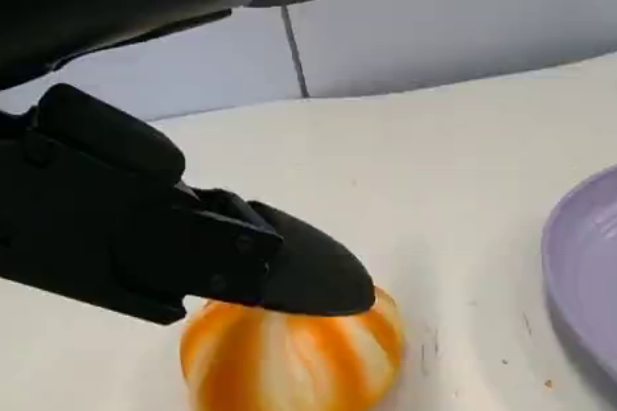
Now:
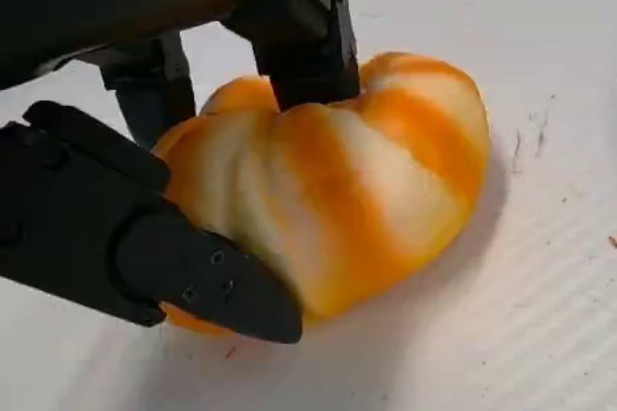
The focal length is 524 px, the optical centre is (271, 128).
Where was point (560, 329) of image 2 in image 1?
out of view
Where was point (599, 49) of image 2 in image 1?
[459, 278]
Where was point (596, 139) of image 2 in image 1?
[468, 349]
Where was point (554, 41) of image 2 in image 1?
[432, 267]
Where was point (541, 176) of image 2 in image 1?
[441, 376]
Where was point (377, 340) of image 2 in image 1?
out of view
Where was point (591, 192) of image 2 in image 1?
[471, 389]
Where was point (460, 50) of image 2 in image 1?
[371, 266]
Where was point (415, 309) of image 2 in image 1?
out of view
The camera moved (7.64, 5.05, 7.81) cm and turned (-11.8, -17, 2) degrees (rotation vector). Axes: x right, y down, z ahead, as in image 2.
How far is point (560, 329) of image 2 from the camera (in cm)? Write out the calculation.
In image 1: out of view, so can't triangulate
Estimated depth ~ 11.2 cm
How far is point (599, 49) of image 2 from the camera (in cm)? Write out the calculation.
In image 1: (459, 278)
Lens distortion: small
Corrected for the turn = (459, 278) rotated by (11.8, 17, -2) degrees = (654, 171)
Disparity in y = 171 - 49 = 122 px
Pixels from centre = 171 - 128 = 43 px
Depth = (focal length * move down - pixels from centre * move ahead) / disparity = (524 * 5.05 - 43 * 7.81) / 122 = (2646.2 - 335.83) / 122 = 2310.37 / 122 = 18.9 cm
